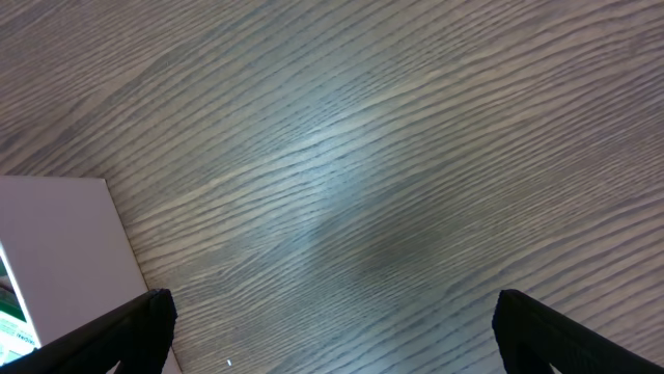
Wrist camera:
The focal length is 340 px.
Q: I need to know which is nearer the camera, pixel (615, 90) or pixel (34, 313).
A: pixel (34, 313)
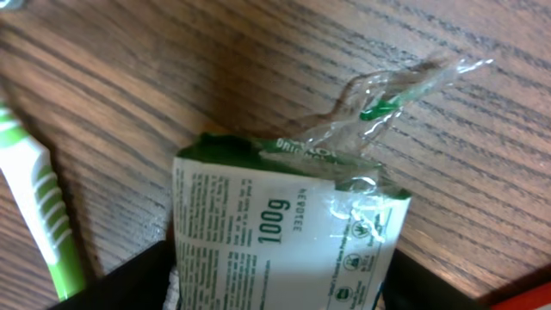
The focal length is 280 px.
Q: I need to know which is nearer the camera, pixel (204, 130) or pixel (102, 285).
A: pixel (102, 285)
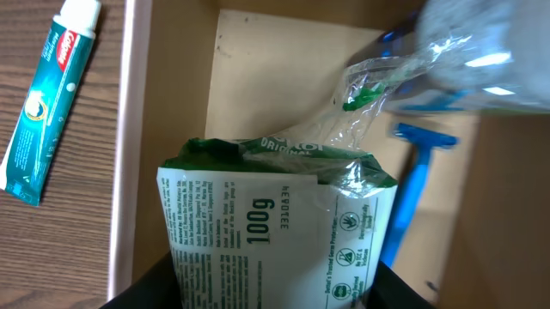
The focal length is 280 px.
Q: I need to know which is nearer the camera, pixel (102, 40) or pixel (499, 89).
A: pixel (499, 89)
